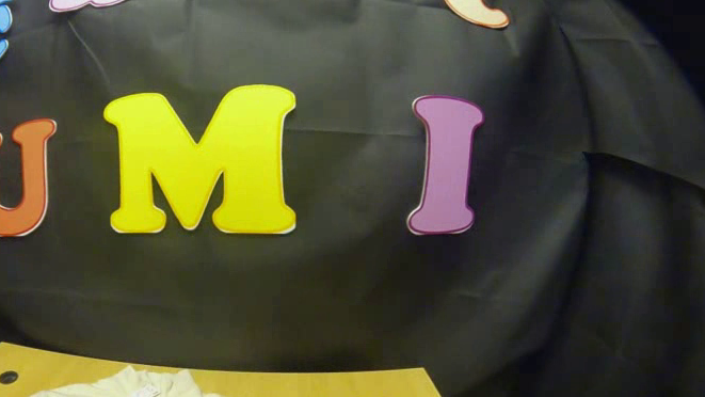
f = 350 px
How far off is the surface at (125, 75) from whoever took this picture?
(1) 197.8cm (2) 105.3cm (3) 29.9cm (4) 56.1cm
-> (4) 56.1cm
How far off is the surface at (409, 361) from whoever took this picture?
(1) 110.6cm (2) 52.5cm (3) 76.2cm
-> (3) 76.2cm
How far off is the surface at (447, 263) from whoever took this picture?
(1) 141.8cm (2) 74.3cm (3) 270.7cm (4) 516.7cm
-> (2) 74.3cm
